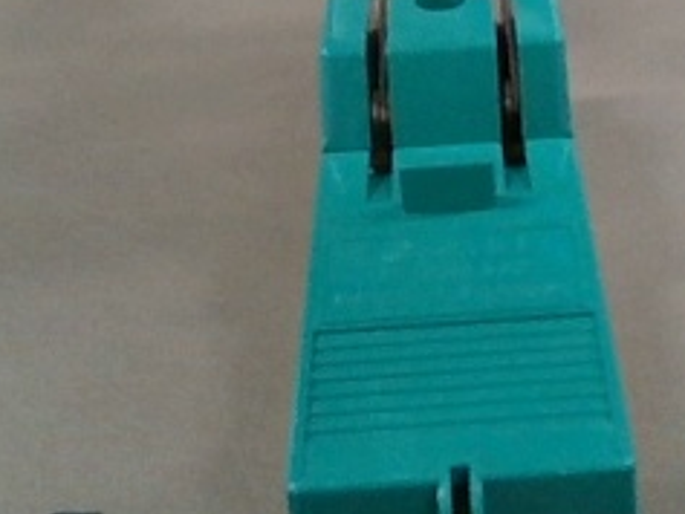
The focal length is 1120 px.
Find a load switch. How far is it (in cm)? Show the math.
Position in the image: (455, 324)
Endpoints: (309, 257), (592, 243)
Apparent size = √((592 − 309)² + (257 − 243)²) = 283 px
True size ≈ 4.2 cm
Distance from the camera = focal length × true size / apparent size = 1120 × 4.2 / 283 = 16.6 cm
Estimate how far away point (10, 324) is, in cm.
20.2
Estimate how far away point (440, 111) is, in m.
0.185
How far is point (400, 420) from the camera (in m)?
0.141
